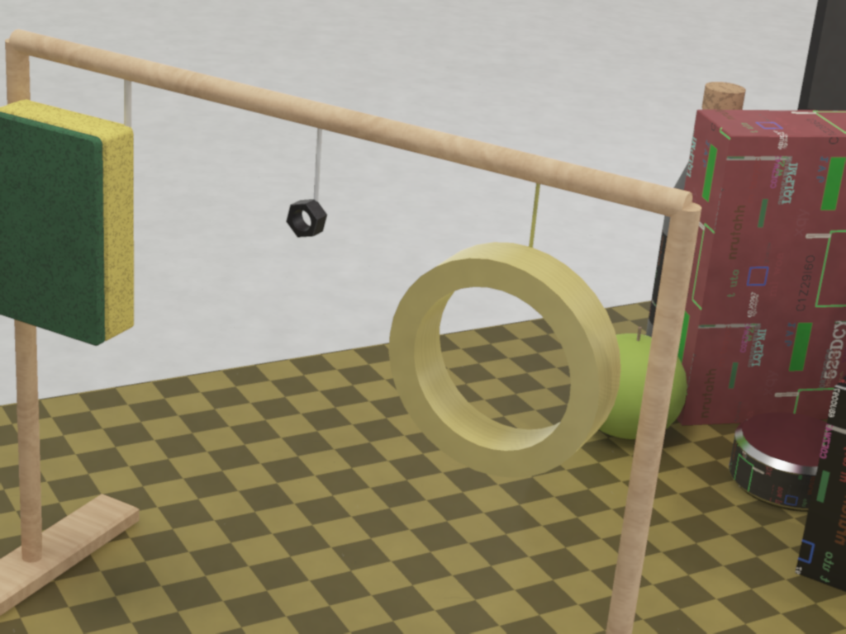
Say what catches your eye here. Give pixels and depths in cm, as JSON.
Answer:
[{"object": "can", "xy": [777, 458], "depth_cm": 103.3}, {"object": "sponge", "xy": [66, 221], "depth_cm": 75.8}]

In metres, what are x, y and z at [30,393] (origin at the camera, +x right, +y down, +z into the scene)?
(-0.216, 0.042, 0.850)

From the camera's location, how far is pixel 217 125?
389.2 centimetres

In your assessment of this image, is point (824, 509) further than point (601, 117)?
No

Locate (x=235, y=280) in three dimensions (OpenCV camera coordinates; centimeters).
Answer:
(-36.5, -7.2, 301.0)

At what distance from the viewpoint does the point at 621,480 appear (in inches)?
41.76

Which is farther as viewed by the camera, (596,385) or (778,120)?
(778,120)

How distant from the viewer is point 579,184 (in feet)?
2.102

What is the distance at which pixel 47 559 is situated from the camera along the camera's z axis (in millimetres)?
899

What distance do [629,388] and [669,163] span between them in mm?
2896

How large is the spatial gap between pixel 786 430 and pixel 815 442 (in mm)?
23

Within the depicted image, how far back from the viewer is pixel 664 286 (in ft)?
2.092

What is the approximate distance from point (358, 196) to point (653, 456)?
2862 mm

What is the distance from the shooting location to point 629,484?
0.679 metres

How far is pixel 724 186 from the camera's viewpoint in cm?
106.3

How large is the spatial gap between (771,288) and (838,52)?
34.7cm

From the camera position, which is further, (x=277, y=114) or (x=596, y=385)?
(x=277, y=114)

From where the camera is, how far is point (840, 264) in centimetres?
111.2
